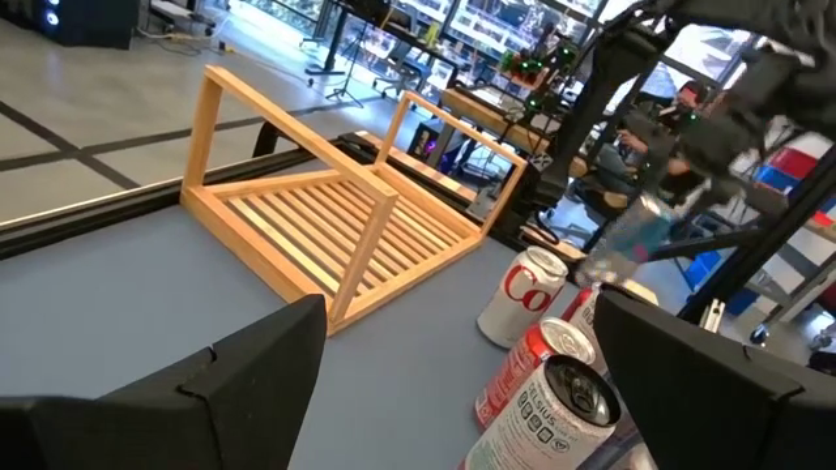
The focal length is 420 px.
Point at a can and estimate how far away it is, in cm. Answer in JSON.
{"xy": [532, 282], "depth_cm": 47.0}
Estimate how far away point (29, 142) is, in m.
1.701
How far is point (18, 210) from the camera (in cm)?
139.2
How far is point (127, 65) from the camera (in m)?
2.694
